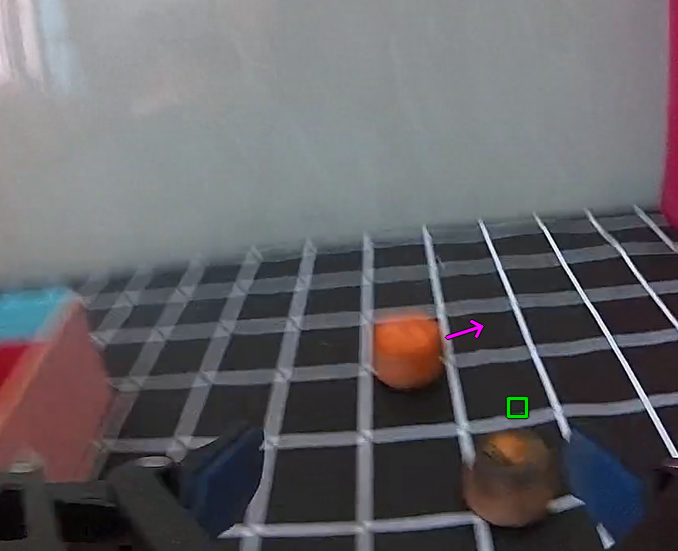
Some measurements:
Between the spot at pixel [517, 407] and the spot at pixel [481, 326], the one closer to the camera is the spot at pixel [517, 407].
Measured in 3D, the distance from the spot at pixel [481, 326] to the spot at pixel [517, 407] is 6.7cm.
